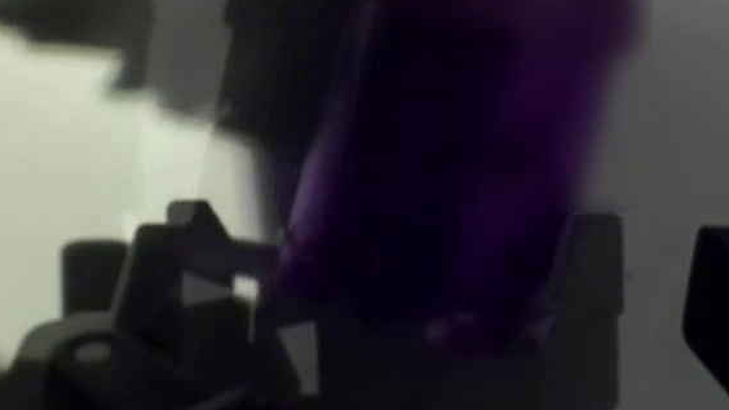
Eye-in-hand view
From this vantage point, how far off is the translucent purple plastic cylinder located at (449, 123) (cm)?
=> 13.7 cm
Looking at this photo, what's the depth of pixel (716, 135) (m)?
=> 0.185 m
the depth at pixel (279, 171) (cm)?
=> 17.8 cm
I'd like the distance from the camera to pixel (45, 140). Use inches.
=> 6.7 in
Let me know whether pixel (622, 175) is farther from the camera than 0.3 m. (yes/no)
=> No
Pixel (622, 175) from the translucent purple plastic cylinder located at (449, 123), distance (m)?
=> 0.061 m
